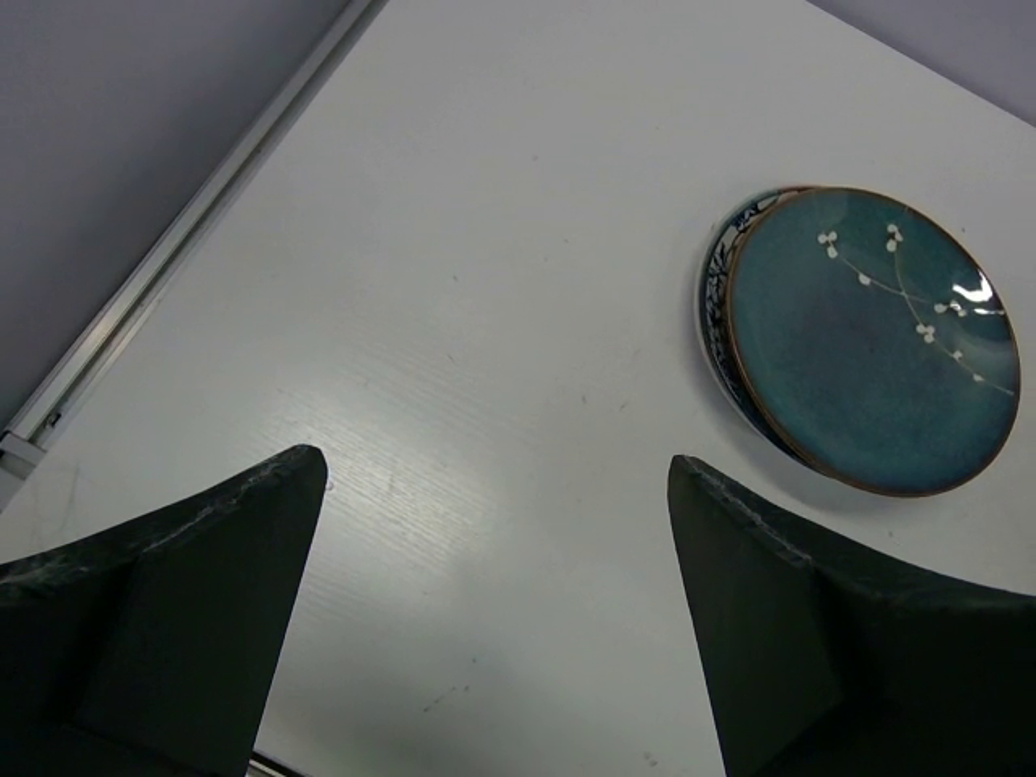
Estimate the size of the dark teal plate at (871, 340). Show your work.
Real size: about 21.2 cm
Edges: (798, 196), (945, 490)
Size in the image = sqrt((945 - 798)^2 + (490 - 196)^2) = 329 px
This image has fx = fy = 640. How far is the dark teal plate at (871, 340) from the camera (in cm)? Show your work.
Distance from the camera = focal length * real size / size in the image = 640 * 21.2 / 329 = 41.2 cm
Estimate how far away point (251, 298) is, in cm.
39.9
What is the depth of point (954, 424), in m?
0.415
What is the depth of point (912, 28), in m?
0.543
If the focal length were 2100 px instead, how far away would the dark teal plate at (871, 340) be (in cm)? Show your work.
Distance from the camera = focal length * real size / size in the image = 2100 * 21.2 / 329 = 135.3 cm
